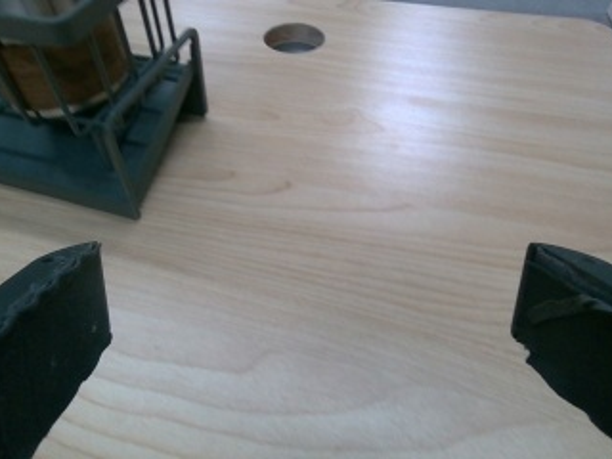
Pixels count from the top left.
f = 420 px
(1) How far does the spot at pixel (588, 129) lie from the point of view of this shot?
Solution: 273 millimeters.
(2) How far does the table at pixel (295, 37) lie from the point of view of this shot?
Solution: 362 millimeters.
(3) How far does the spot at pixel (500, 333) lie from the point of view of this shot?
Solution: 184 millimeters.
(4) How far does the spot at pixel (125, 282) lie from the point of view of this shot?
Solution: 191 millimeters.
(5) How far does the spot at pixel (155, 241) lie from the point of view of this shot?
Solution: 206 millimeters.
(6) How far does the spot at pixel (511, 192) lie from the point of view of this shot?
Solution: 237 millimeters.
